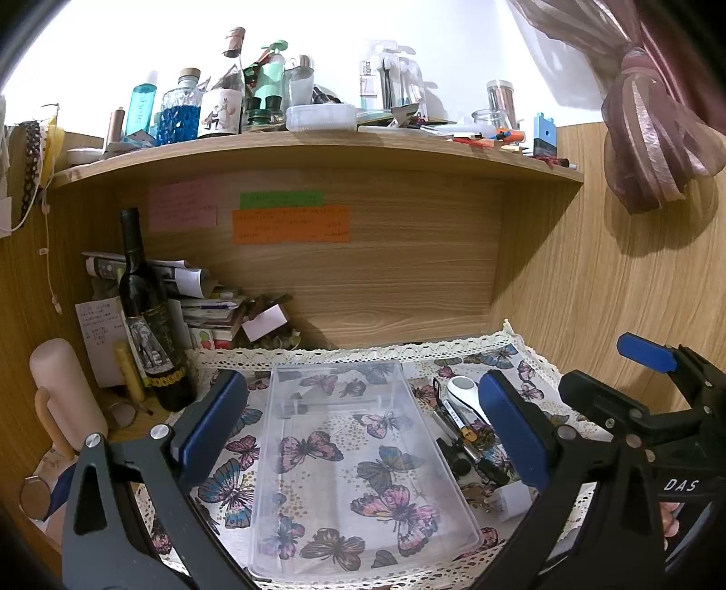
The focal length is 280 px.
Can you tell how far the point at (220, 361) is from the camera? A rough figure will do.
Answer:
39 cm.
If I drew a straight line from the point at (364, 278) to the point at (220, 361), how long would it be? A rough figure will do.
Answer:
29 cm.
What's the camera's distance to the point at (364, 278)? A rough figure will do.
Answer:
51 cm.
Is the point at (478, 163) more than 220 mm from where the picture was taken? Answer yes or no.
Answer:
Yes.
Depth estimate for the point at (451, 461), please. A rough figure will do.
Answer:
27 cm.
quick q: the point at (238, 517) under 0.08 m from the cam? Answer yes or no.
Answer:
No.
